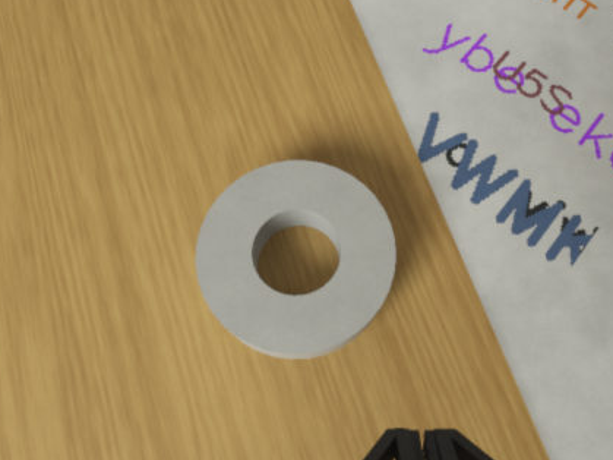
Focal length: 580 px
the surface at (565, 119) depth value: 244 millimeters
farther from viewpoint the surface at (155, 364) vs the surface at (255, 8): The surface at (255, 8)
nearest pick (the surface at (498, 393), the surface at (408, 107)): The surface at (498, 393)
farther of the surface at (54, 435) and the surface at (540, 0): The surface at (540, 0)
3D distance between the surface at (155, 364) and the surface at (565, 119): 195 millimeters
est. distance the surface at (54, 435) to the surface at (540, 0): 272 millimeters
